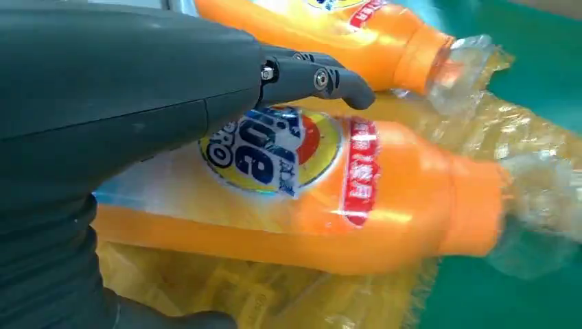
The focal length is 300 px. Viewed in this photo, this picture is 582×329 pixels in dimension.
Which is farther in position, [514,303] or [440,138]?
[440,138]

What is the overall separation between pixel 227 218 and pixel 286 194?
0.029 m

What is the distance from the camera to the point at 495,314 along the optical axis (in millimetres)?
156

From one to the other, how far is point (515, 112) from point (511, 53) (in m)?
0.146

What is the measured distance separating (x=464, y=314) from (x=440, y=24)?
0.377m

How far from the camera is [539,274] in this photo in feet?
0.555

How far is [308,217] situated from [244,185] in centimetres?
3.3

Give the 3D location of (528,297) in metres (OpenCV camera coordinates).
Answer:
(0.130, 0.074, 0.162)

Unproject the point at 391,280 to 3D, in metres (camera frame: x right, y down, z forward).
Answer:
(0.054, 0.065, 0.167)

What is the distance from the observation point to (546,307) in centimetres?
15.9

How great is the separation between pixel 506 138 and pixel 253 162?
0.219 metres

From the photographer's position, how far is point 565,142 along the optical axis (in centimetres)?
24.0

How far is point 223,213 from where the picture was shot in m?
0.135

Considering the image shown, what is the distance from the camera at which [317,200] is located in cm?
13.3

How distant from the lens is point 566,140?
9.50 inches

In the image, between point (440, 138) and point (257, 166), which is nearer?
point (257, 166)

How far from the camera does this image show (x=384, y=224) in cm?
12.9

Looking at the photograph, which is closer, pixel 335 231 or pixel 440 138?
pixel 335 231

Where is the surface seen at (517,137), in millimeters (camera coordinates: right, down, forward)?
(182, -24, 240)

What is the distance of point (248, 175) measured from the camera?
0.137 meters
